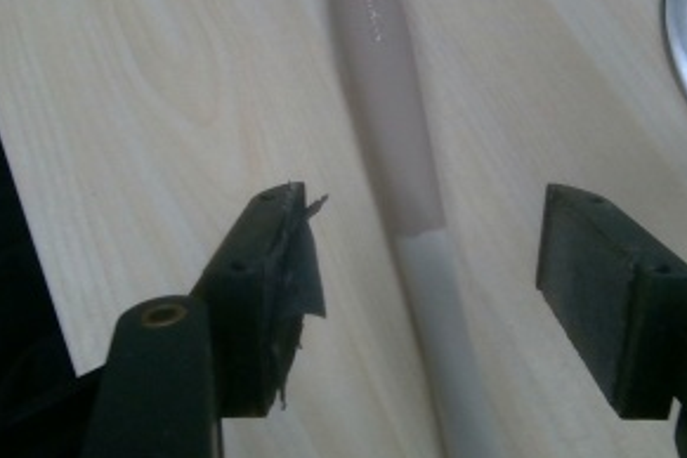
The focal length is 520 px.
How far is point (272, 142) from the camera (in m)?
0.17
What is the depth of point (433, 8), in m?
0.18
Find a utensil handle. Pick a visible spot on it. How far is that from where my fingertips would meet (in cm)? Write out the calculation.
Where the fingertips would meet: pixel (417, 216), depth ≈ 11.2 cm
Utensil handle: pixel (393, 128), depth ≈ 16.7 cm
Ahead = object depth − fingertip depth = 16.7 − 11.2 = 5.5 cm
Right of the fingertips ≈ -0.4 cm
Down from the fingertips ≈ -2.5 cm
Straight-line distance = √(ahead² + right² + down²) = √(5.5² + (-0.4)² + (-2.5)²) = 6.1 cm
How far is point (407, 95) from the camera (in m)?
0.17
